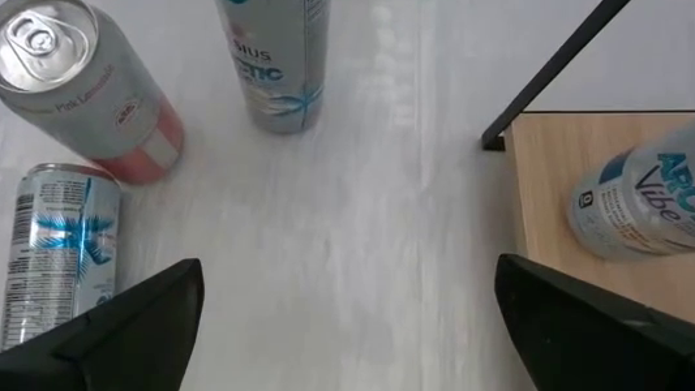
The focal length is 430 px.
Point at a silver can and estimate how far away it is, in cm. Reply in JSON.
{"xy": [647, 206], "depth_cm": 19.0}
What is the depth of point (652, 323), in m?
0.07
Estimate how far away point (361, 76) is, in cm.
32.5
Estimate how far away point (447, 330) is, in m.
0.28
